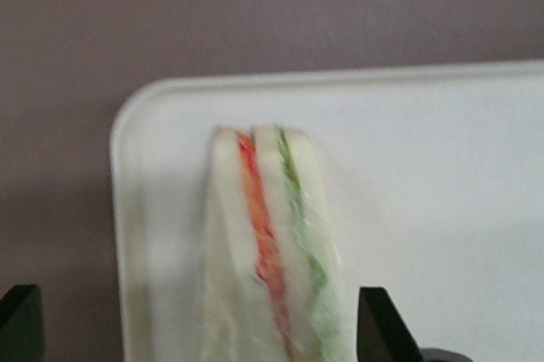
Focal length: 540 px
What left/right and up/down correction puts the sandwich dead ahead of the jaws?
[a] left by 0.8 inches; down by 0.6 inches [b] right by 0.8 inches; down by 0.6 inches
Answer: [b] right by 0.8 inches; down by 0.6 inches
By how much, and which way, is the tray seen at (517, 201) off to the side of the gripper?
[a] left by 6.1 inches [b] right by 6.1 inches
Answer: [b] right by 6.1 inches
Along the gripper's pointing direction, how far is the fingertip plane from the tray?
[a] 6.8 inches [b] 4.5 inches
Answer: [b] 4.5 inches
